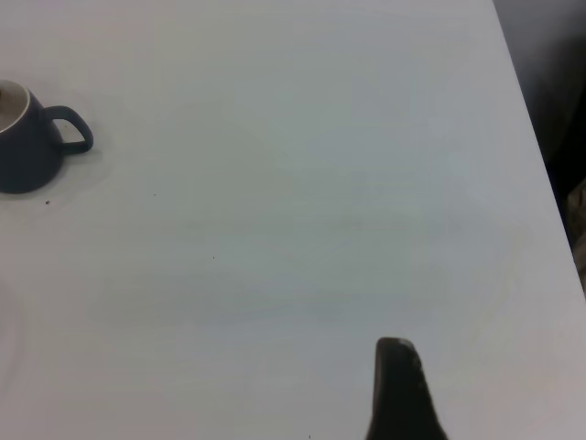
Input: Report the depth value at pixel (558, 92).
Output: It's about 36.8 in away.
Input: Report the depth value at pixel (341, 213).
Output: It's about 22.0 in away.
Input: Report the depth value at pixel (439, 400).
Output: It's about 18.1 in away.
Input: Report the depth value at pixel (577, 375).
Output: It's about 18.4 in away.
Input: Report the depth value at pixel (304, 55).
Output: It's about 26.8 in away.
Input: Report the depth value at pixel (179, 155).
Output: It's about 23.7 in away.
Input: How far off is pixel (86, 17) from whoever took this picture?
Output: Pixel (86, 17) sits about 28.6 in away.
